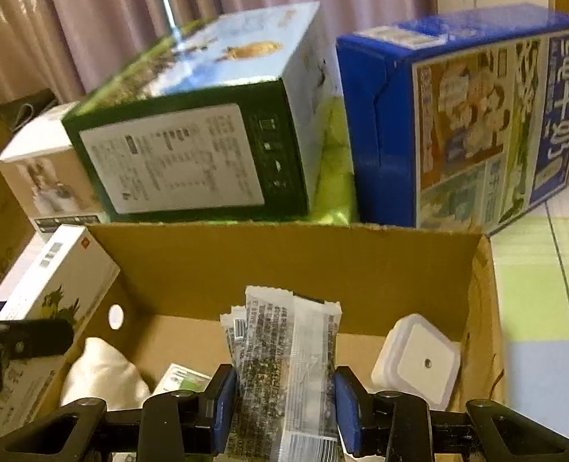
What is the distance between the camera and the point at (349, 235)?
~29.4 cm
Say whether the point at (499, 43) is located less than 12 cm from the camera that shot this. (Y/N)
N
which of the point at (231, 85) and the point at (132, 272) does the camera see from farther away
The point at (132, 272)
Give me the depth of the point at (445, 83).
~29.5 cm
